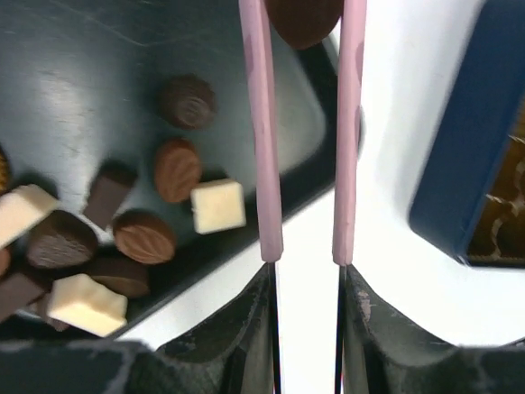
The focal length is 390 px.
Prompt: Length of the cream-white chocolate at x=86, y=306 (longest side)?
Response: 3.8 centimetres

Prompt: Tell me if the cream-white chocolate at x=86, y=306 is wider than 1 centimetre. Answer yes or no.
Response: yes

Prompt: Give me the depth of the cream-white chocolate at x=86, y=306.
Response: 19.5 centimetres

